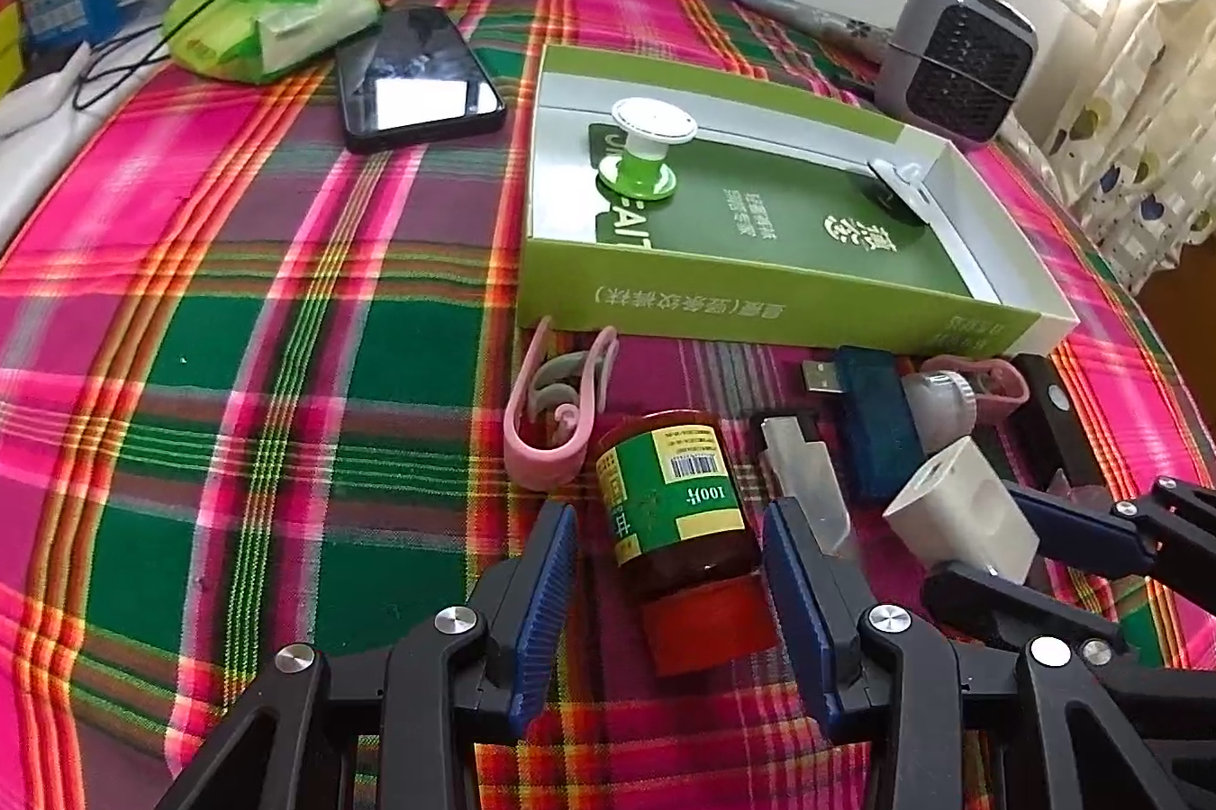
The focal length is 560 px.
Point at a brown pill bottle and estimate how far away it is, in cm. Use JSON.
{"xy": [685, 547], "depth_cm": 10.8}
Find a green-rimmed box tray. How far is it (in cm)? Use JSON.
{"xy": [780, 238], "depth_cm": 22.3}
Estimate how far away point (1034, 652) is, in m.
0.06
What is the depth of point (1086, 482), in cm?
16.4
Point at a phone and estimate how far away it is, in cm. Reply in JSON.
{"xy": [409, 80], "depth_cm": 22.2}
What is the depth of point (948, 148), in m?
0.28
